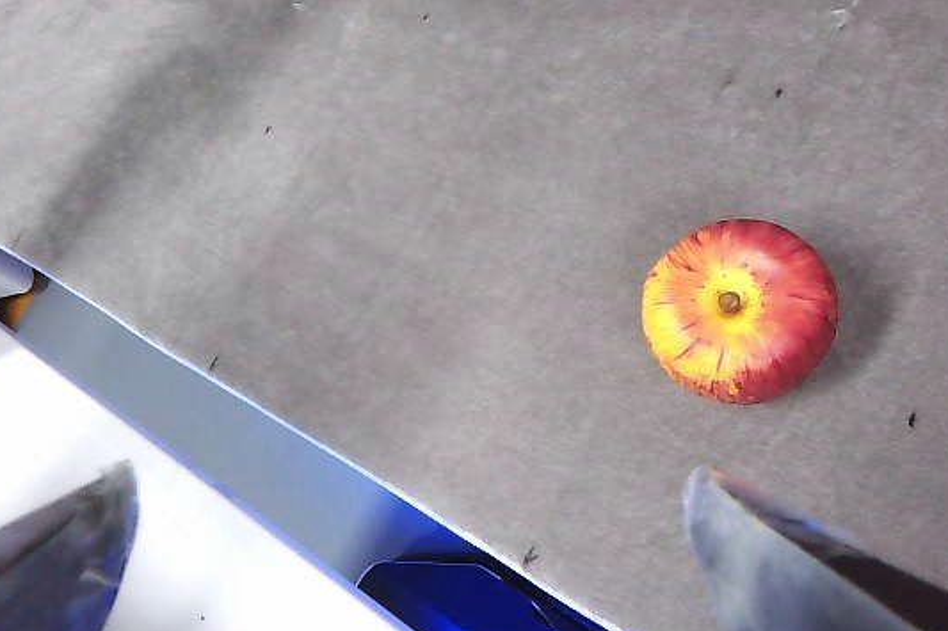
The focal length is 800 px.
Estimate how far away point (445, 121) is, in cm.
46.4
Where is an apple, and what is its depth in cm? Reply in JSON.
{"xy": [742, 299], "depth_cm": 29.8}
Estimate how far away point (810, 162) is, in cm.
36.8
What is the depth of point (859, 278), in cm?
34.2
